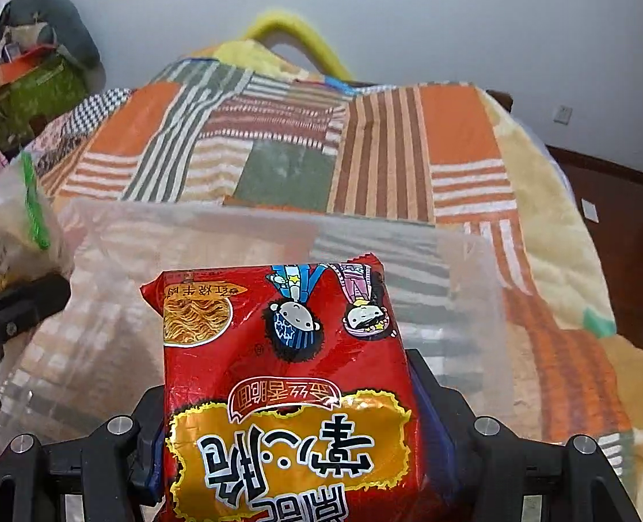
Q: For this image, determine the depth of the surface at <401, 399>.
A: The surface at <401, 399> sits about 8.5 centimetres away.
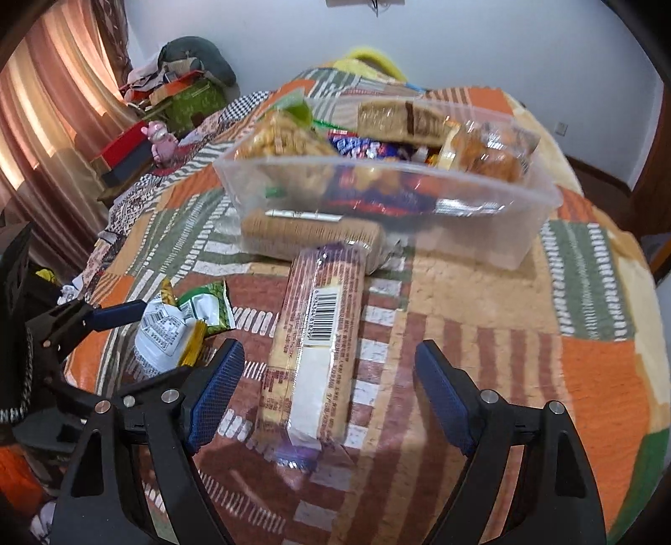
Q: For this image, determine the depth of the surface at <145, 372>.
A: The surface at <145, 372> sits about 13.4 centimetres away.
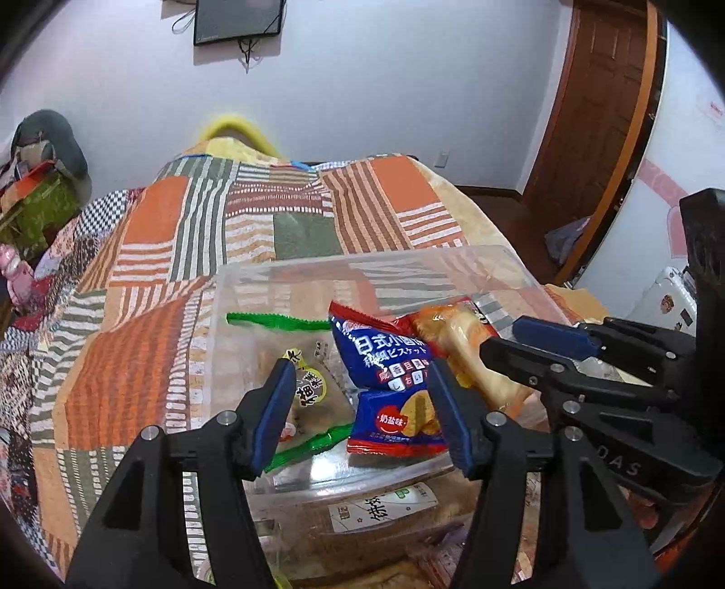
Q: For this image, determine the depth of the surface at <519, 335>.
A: The surface at <519, 335> sits about 15.7 centimetres away.
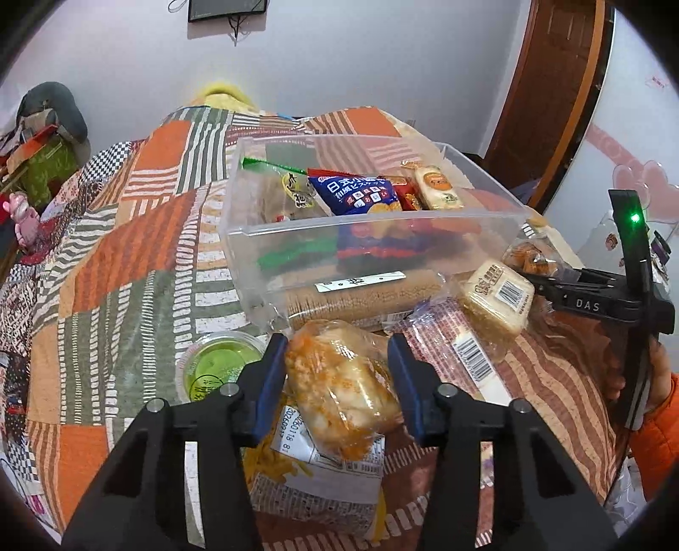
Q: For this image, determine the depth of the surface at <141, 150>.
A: The surface at <141, 150> sits about 42.7 centimetres away.
